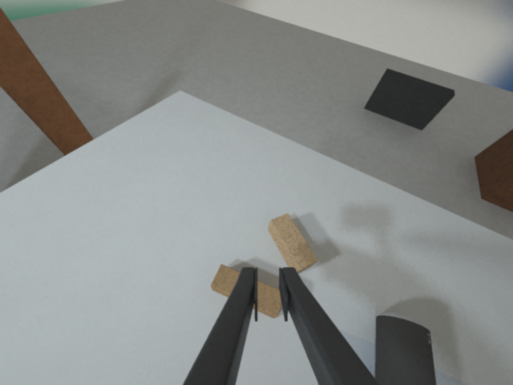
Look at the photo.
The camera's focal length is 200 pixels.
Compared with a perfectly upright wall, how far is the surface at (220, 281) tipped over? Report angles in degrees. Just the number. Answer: 90
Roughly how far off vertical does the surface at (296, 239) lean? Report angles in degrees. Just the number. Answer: 90
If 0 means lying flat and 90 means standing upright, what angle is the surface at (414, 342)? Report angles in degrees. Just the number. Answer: 12
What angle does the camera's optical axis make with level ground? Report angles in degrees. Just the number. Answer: 54
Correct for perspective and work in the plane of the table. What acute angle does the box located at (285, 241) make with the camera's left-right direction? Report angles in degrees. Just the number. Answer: 64
